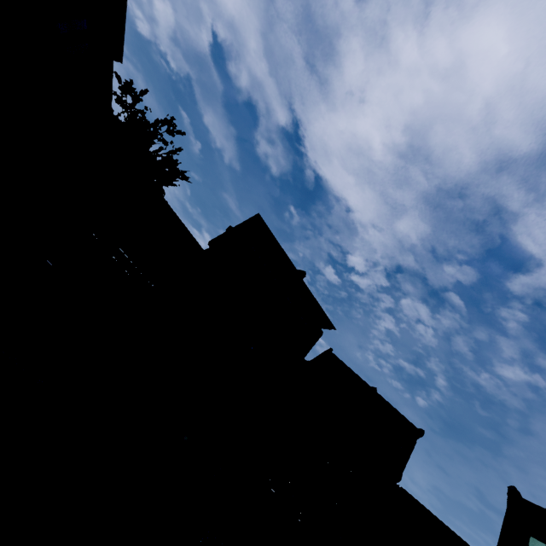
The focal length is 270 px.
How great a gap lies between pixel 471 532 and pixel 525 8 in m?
146

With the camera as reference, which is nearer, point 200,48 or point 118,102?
point 118,102

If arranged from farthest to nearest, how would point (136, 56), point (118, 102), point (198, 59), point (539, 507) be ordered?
1. point (198, 59)
2. point (136, 56)
3. point (539, 507)
4. point (118, 102)

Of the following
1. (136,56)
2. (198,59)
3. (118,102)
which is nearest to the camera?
(118,102)

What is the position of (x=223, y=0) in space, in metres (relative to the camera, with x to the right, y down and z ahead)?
(-13.97, -76.32, 76.44)

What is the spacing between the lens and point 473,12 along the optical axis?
260 ft

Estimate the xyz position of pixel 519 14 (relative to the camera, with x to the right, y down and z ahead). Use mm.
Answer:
(69758, -73144, 77375)

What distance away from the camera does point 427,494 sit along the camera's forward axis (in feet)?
261

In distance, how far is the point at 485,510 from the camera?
76.6 metres

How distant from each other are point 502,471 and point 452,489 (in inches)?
600

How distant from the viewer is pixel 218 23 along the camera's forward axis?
78188 mm

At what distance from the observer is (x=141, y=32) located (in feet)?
241

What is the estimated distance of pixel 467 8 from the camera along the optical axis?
79250 mm

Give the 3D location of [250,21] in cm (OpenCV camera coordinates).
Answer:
(-660, -7334, 7969)

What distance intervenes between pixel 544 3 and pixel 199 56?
9708 cm

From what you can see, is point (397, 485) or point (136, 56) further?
point (136, 56)

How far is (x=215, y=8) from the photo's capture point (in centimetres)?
7669

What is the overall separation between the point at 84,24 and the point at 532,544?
45.4 metres

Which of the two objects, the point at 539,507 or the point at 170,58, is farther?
the point at 170,58

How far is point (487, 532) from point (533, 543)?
85.4 meters

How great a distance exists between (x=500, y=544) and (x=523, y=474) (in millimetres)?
88257

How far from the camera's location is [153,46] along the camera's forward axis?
75375 millimetres

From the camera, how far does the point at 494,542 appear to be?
7319 cm
